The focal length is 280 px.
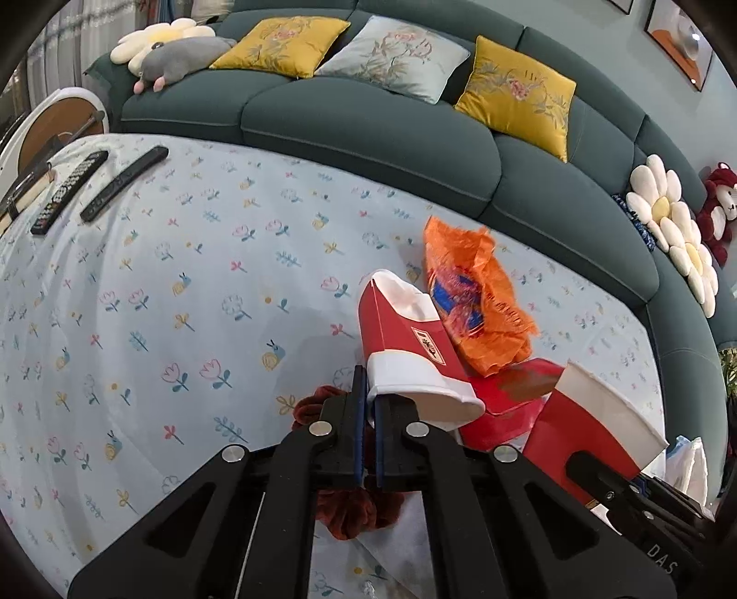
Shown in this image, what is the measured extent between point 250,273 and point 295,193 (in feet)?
0.358

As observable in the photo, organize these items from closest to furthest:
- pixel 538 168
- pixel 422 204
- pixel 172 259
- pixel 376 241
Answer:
pixel 172 259 < pixel 376 241 < pixel 422 204 < pixel 538 168

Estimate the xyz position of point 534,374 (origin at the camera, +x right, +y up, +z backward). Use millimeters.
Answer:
(114, -52, -167)

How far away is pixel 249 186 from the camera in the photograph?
10.23 inches

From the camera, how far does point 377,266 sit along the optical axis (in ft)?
0.777

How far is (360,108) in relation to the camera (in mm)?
599

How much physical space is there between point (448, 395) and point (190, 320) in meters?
0.173

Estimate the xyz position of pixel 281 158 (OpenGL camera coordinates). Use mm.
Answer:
(-106, 169, -299)

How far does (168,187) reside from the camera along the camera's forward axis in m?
0.241

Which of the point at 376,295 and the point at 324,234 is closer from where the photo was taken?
the point at 376,295

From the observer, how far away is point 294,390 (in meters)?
0.164

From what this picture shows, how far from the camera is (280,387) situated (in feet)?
0.536

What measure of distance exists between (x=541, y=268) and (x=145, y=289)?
0.399m

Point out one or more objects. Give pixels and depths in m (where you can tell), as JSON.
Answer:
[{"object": "red fox toy", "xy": [721, 203]}, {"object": "flowery cloth", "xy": [194, 295], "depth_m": 0.182}, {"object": "green sofa", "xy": [369, 125], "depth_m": 0.581}, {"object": "orange wrapper", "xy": [470, 295], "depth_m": 0.229}]

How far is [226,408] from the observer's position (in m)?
0.147

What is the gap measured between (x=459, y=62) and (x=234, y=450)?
3.776 feet

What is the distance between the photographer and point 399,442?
2.87 inches

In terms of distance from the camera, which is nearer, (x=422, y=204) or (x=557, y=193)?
(x=422, y=204)
